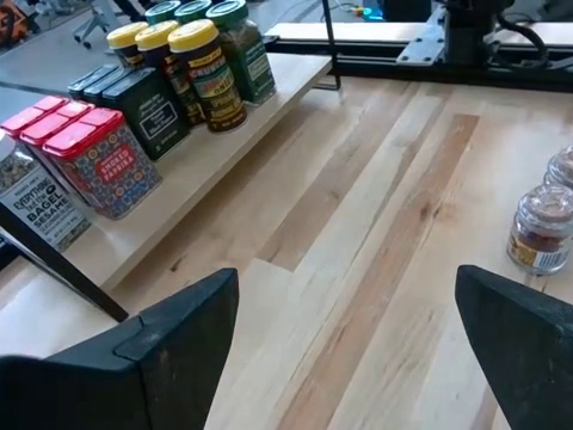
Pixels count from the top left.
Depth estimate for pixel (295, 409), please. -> 10.2 inches
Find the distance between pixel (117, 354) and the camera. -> 2.4 inches
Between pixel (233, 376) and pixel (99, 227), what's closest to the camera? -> pixel (233, 376)
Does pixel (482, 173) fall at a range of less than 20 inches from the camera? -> yep
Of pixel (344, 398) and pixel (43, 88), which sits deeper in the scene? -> pixel (43, 88)
